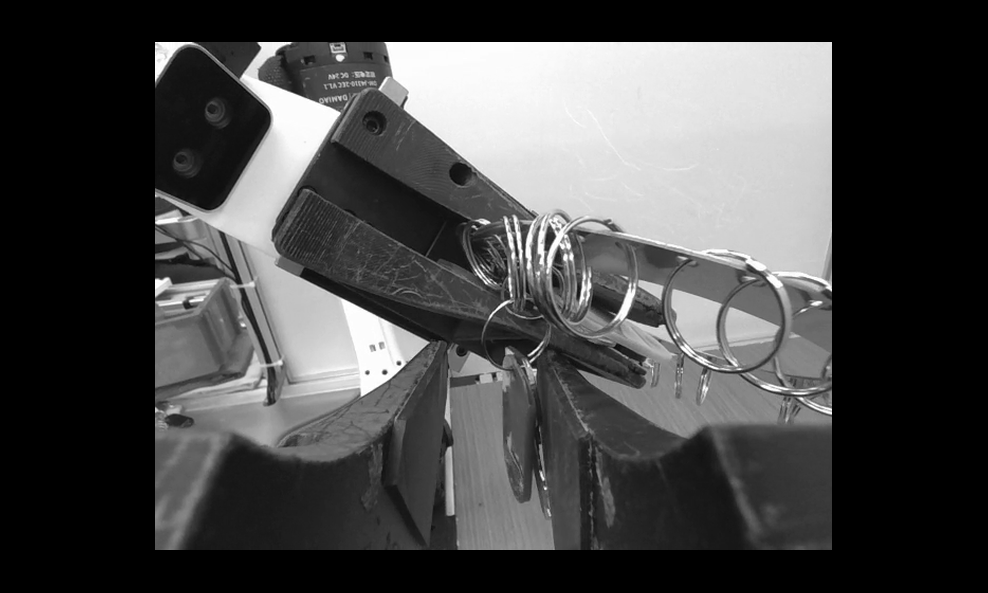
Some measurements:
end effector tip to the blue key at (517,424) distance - 2.9 centimeters.
